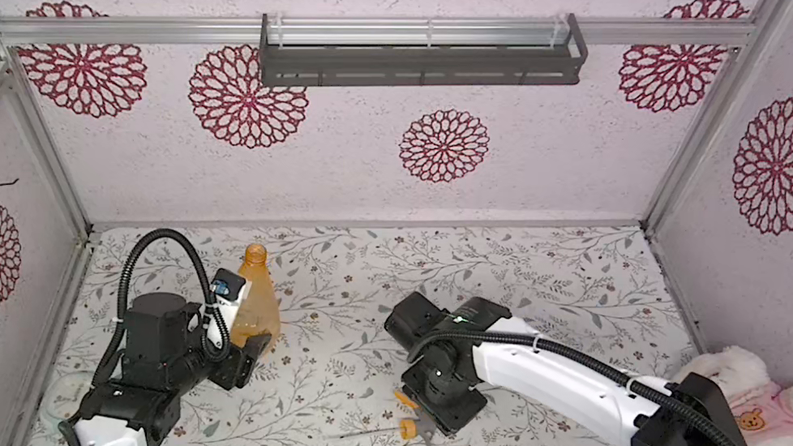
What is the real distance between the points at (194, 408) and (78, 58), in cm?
60.6
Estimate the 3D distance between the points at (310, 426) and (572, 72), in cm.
67.7
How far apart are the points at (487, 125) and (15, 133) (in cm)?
83.7
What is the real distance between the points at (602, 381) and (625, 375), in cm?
2.2
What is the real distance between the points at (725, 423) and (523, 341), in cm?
17.5
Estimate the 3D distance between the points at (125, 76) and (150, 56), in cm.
6.4
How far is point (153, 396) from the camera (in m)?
0.606
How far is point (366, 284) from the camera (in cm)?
114.9
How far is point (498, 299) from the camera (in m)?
1.124
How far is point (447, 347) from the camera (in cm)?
64.0
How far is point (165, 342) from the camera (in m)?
0.636
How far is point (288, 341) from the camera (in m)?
1.065
